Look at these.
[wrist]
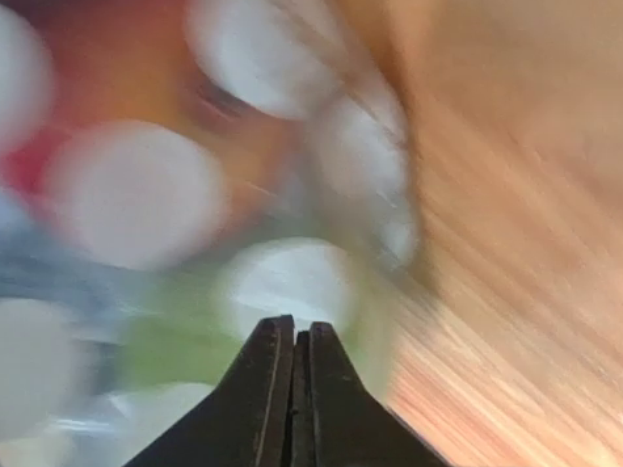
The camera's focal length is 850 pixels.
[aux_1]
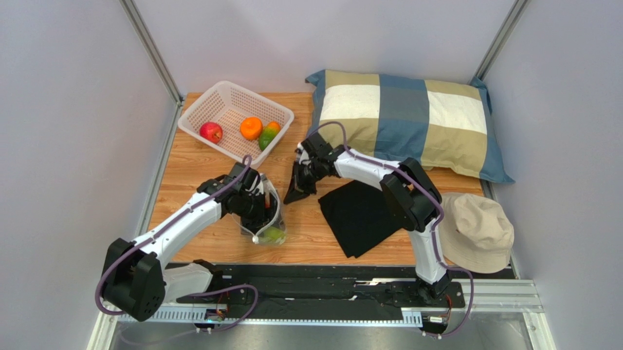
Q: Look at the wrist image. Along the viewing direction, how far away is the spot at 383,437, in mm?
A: 92
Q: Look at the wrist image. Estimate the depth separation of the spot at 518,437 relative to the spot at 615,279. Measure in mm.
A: 78
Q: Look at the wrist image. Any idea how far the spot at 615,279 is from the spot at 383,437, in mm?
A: 102
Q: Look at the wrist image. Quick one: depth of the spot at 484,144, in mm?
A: 183
